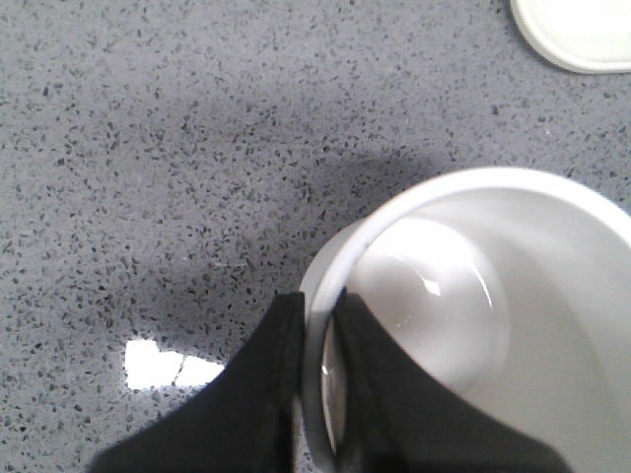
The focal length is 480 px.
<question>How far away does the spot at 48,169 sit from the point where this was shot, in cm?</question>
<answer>18.5 cm</answer>
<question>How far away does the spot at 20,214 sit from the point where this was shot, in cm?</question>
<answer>18.3 cm</answer>
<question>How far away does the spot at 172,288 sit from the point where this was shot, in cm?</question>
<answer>18.5 cm</answer>
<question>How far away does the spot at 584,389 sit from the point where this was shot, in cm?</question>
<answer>13.9 cm</answer>
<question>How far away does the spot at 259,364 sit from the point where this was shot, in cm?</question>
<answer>8.3 cm</answer>
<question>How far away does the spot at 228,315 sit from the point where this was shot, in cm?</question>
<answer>18.6 cm</answer>
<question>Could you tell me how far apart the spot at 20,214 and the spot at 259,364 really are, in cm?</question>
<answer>14.5 cm</answer>
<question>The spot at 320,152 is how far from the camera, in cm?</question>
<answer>19.4 cm</answer>
